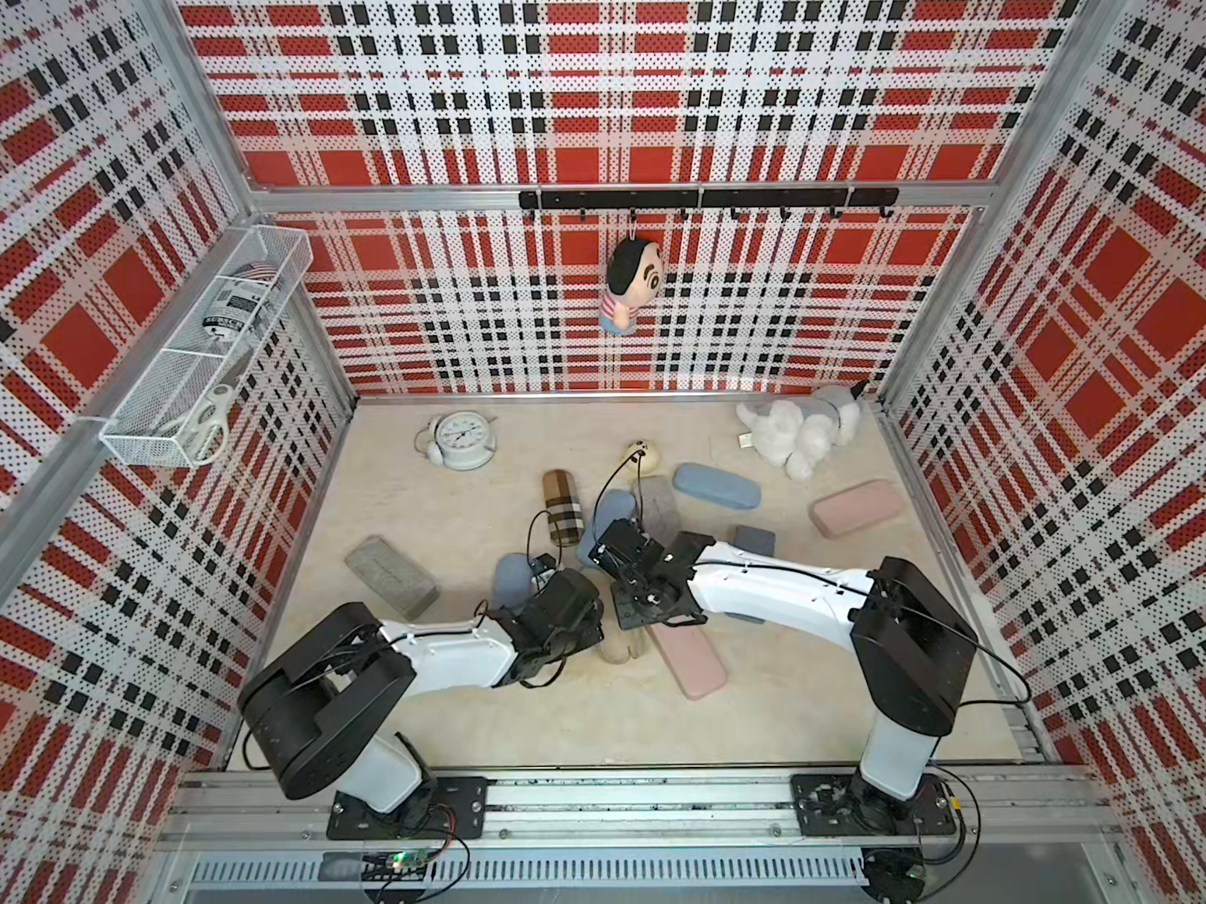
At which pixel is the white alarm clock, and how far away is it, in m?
(464, 441), 1.107 m
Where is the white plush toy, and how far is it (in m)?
(793, 439), 1.067 m
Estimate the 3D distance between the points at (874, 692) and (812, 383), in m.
0.88
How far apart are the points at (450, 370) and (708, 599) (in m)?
0.84
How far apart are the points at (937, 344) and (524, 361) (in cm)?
83.2
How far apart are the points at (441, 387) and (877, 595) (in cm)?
101.4
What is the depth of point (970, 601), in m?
0.96
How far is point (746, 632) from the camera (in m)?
0.91
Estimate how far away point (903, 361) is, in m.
1.18
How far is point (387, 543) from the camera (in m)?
1.01
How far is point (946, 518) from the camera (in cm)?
109.0
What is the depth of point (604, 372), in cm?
126.8
